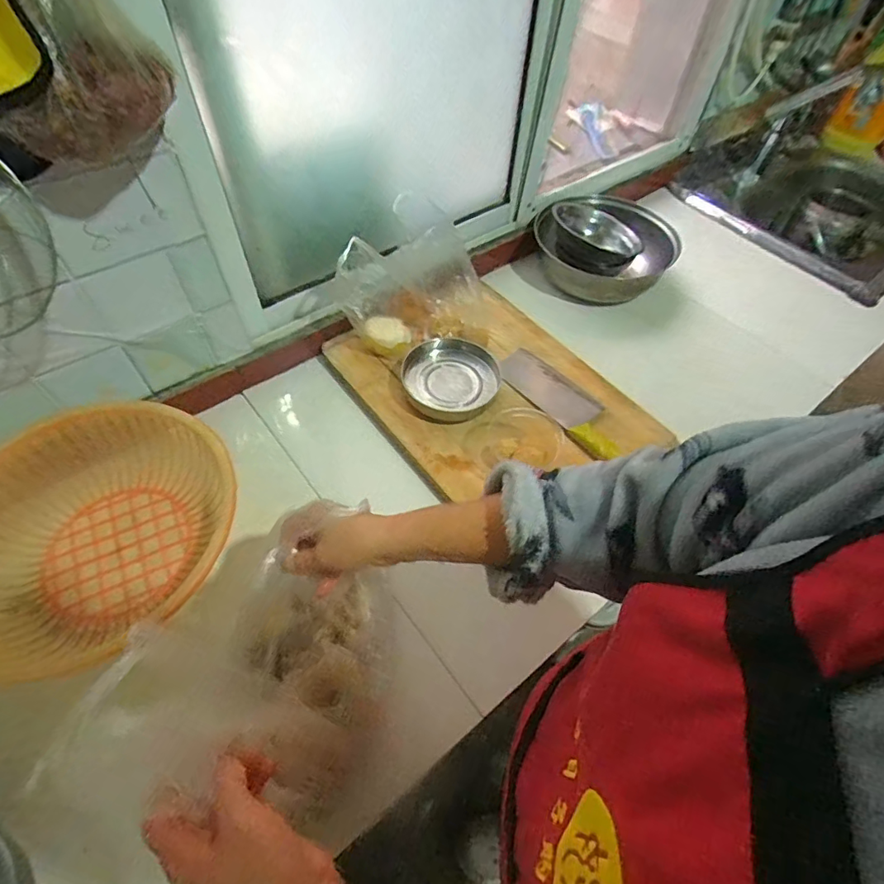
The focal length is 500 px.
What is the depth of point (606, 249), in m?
0.949
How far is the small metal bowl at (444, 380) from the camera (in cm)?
77.7
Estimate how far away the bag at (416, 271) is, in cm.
77.5
